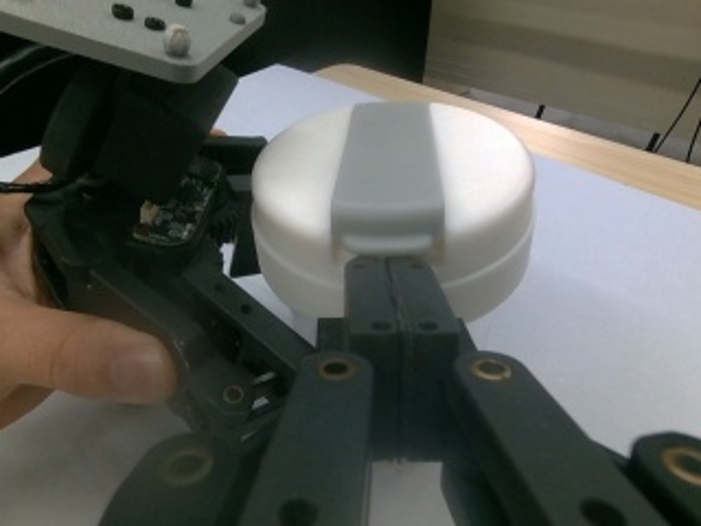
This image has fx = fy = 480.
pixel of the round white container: (393, 209)
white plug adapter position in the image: Not in frame
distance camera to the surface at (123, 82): 11 cm
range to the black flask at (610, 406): Not found
